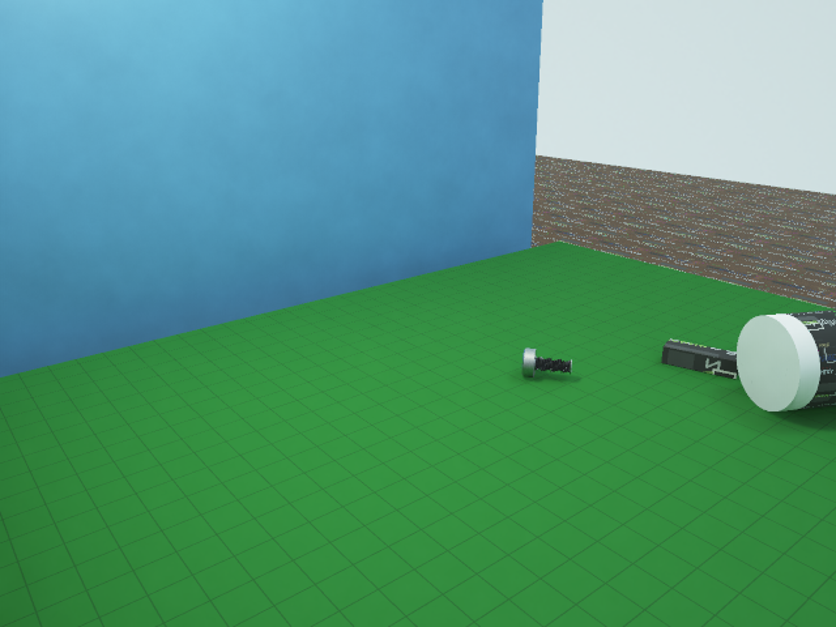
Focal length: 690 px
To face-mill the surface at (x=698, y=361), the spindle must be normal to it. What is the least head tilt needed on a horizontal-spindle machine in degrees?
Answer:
1 degree
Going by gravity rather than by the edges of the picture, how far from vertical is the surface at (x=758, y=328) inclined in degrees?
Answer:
0 degrees
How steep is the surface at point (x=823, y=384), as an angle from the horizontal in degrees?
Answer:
86 degrees
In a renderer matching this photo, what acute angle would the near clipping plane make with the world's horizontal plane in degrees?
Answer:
70 degrees
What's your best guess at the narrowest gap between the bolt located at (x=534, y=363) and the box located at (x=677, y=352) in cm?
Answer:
8.3 centimeters
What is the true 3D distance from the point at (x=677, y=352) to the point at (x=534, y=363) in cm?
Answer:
12.1 centimeters
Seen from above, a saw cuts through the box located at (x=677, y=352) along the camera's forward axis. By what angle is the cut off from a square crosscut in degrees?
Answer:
34 degrees
